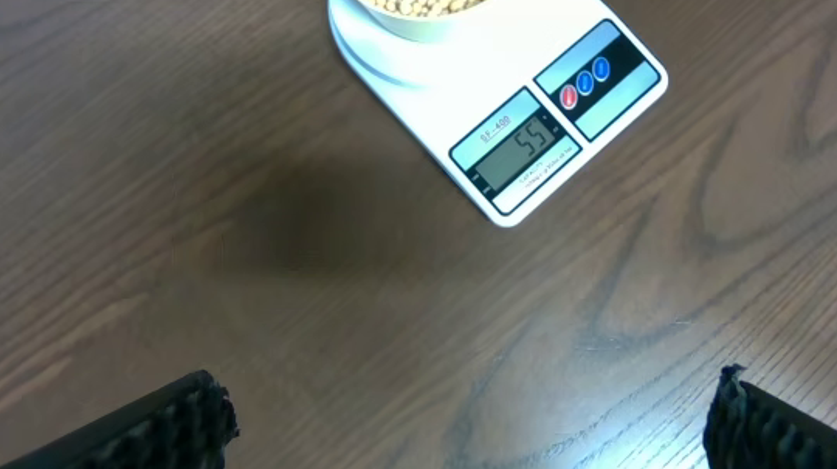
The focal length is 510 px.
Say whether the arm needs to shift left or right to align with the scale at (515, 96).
Should be right.

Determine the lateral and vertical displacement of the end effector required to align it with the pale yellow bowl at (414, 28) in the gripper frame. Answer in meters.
Move the gripper 0.032 m left and 0.050 m up.

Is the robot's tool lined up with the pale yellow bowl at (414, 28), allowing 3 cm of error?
no

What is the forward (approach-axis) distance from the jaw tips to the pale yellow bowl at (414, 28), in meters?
0.232 m.

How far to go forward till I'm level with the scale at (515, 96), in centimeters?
25.6 cm along the approach axis.

